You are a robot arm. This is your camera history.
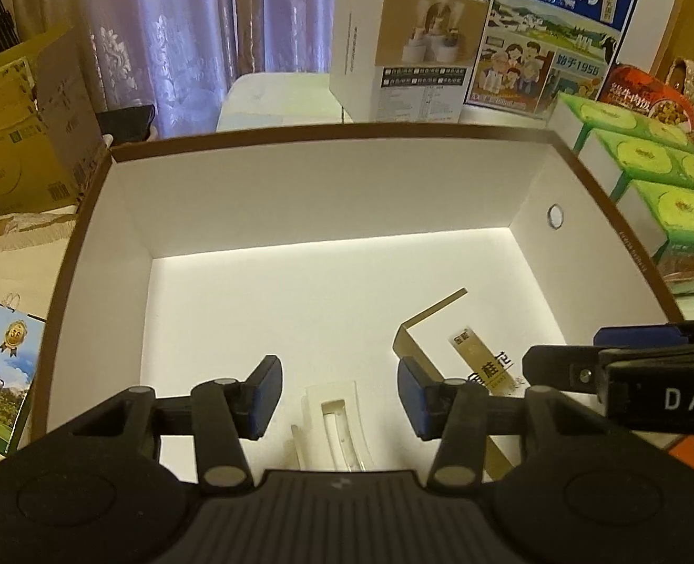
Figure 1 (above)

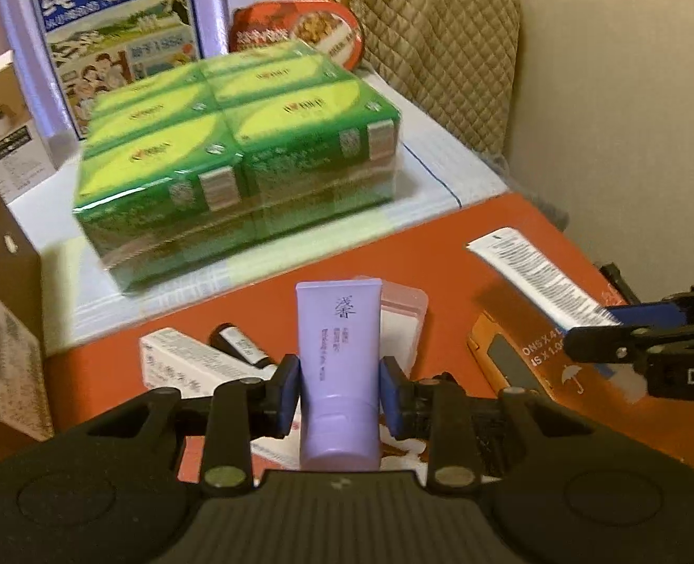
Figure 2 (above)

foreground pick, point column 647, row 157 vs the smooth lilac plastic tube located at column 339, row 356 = the smooth lilac plastic tube located at column 339, row 356
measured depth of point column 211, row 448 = 7 centimetres
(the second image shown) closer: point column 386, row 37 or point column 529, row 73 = point column 386, row 37
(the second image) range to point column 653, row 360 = 12 centimetres
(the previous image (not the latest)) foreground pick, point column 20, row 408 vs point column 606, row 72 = point column 20, row 408
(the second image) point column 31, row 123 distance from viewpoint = 36 centimetres
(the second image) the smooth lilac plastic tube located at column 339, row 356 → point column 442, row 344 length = 15 centimetres
